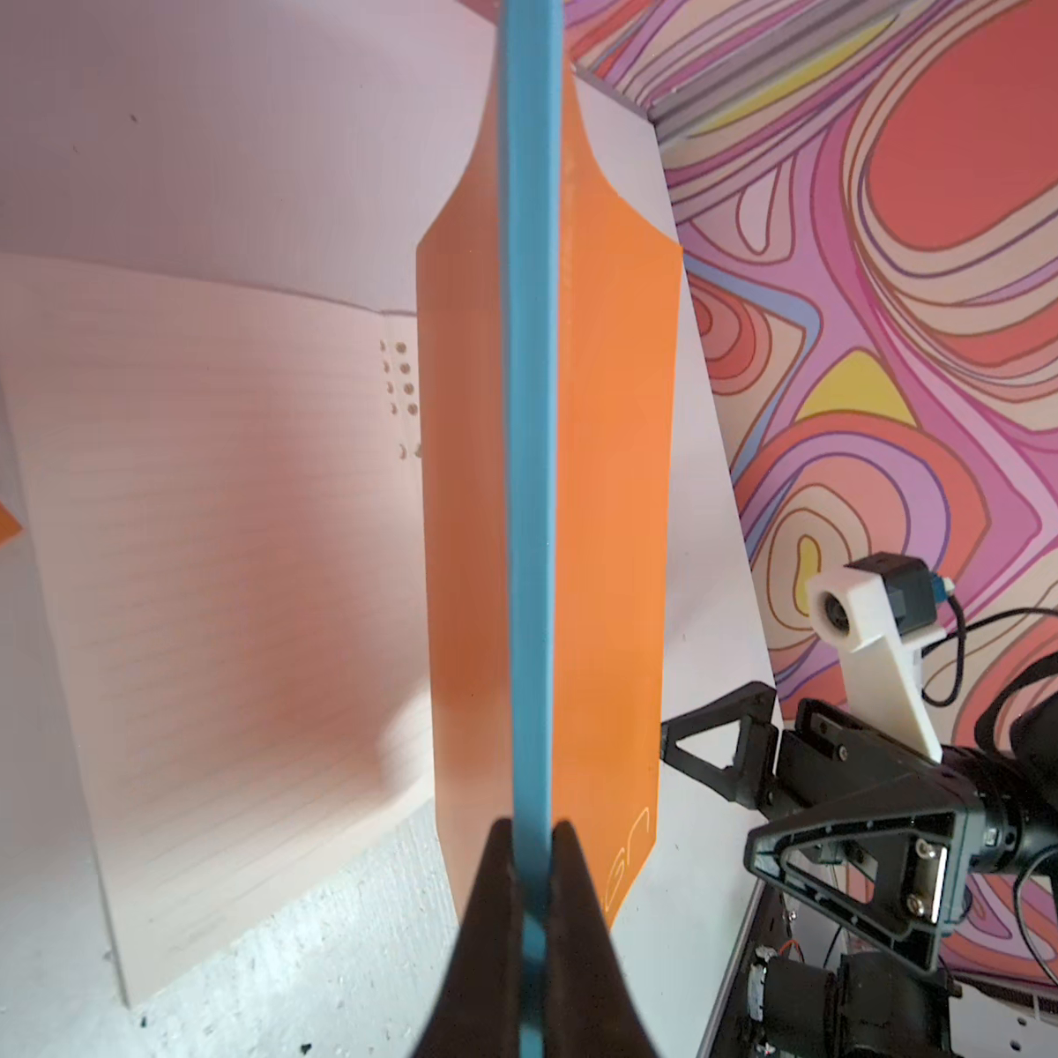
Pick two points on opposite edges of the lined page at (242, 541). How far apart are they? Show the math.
Actual size ≈ 21.1 cm
Edge pixels: (193, 281), (308, 886)
Size in the image = √((308 − 193)² + (886 − 281)²) = 616 px
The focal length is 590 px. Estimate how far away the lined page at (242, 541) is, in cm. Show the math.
Distance from the camera = focal length × actual size ÷ size in the image = 590 × 21.1 ÷ 616 = 20.2 cm
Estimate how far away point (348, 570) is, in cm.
24.9
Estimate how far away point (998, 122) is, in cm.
52.7
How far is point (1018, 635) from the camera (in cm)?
60.2
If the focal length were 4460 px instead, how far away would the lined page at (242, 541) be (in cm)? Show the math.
Distance from the camera = focal length × actual size ÷ size in the image = 4460 × 21.1 ÷ 616 = 152.8 cm
